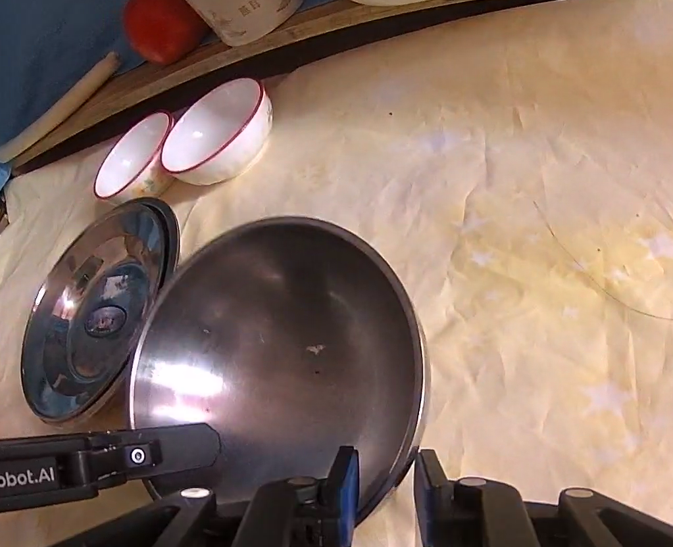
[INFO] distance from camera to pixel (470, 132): 24.7cm.
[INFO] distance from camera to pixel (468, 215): 22.2cm.
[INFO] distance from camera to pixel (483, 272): 20.3cm.
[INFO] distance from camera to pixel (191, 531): 7.4cm.
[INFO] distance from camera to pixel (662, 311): 15.6cm.
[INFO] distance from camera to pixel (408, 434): 13.0cm.
